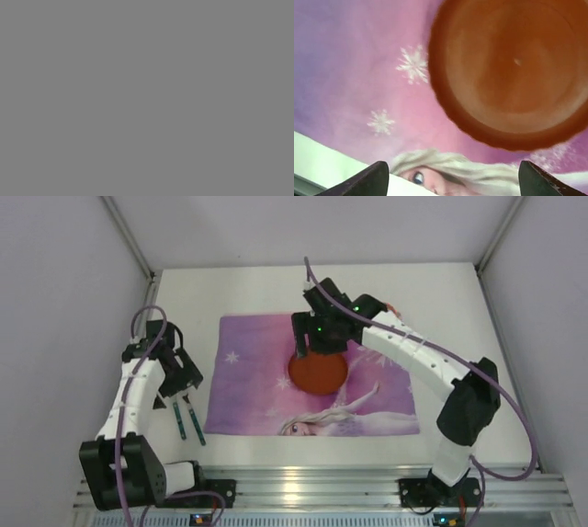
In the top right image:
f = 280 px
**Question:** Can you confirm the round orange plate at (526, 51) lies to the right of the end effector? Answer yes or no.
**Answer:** Yes

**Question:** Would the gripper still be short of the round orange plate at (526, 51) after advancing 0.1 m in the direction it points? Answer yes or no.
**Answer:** Yes

